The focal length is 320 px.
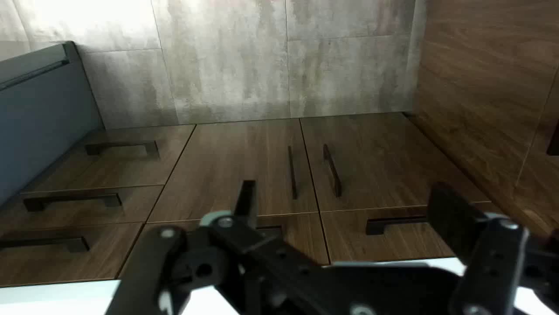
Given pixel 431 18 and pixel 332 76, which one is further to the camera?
pixel 332 76

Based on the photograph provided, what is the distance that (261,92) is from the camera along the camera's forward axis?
125.2 cm

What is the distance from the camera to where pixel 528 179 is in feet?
2.13

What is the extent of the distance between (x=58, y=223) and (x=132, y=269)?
2.618 feet

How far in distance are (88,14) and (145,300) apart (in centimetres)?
131.3

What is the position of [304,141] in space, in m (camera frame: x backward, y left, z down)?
(-1.029, -0.073, -0.053)

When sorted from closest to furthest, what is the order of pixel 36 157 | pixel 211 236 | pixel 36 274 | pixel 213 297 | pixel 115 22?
1. pixel 211 236
2. pixel 213 297
3. pixel 36 274
4. pixel 36 157
5. pixel 115 22

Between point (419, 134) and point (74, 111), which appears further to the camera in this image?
point (74, 111)

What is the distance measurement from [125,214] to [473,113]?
89.7 cm

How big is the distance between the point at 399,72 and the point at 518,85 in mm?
593

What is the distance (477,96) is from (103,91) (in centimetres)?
126.1

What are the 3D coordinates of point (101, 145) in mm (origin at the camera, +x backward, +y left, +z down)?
(-1044, 587, -44)

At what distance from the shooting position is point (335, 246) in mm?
614

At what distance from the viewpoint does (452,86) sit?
36.27 inches

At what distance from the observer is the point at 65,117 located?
107.2cm

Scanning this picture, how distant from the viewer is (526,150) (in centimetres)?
65.5

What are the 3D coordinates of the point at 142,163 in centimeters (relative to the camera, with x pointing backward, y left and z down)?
(-96.4, 41.7, 1.5)

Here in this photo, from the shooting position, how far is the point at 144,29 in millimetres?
1131

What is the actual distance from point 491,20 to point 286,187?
62.0cm

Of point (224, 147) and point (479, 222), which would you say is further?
point (224, 147)

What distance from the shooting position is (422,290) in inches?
3.38

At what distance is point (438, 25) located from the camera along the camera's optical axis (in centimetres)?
98.3

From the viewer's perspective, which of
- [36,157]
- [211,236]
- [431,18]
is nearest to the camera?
[211,236]
